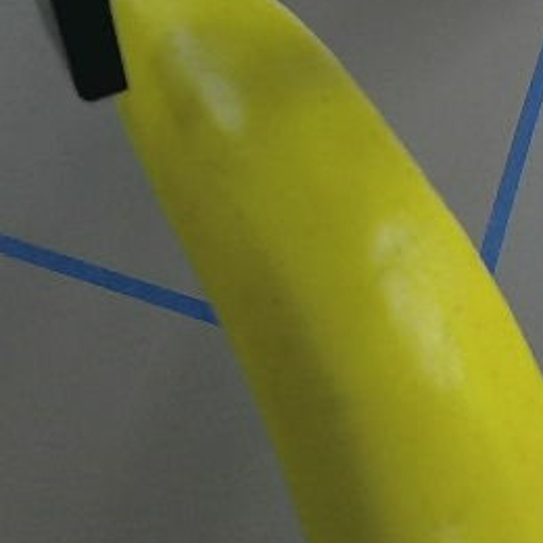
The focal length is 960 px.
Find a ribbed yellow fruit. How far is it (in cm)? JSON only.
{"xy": [427, 456], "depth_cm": 13.2}
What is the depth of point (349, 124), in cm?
16.1
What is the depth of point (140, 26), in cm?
17.6
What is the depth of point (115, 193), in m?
0.508
